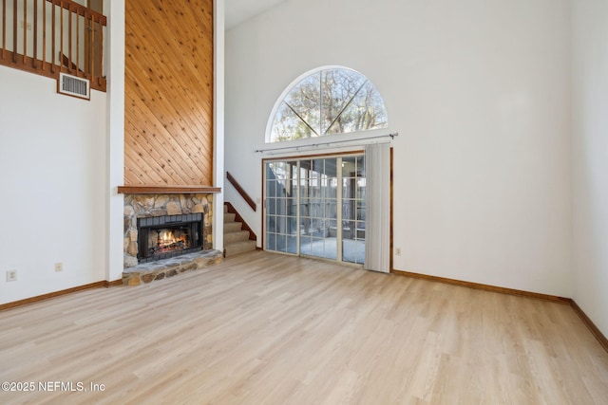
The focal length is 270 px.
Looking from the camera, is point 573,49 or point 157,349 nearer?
point 157,349

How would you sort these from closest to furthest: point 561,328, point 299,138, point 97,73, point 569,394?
1. point 569,394
2. point 561,328
3. point 97,73
4. point 299,138

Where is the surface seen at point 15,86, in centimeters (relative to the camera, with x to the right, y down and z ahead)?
(-313, -126, 294)

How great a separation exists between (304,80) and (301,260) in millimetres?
3583

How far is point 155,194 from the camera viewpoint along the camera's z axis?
418 centimetres

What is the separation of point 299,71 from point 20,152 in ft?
14.3

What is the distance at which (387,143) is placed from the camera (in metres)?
4.31

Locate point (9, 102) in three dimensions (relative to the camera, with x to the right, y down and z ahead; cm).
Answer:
(-314, -106, 288)

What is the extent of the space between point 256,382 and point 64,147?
349 cm

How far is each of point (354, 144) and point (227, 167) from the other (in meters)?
3.32

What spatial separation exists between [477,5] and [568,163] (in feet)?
7.80

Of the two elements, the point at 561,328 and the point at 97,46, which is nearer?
the point at 561,328

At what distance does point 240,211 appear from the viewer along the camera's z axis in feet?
20.6

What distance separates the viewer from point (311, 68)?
5.21 m

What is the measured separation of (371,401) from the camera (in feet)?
5.46

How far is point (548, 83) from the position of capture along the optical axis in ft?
10.7

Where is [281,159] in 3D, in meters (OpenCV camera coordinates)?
(-0.46, -0.88, 5.59)

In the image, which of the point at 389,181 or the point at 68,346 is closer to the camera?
the point at 68,346

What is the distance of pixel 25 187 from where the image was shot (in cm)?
299

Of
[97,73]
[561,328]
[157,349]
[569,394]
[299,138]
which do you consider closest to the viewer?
[569,394]

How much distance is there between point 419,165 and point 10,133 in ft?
16.5

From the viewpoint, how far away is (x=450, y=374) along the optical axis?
1.93 metres

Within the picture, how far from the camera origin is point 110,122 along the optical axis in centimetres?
357
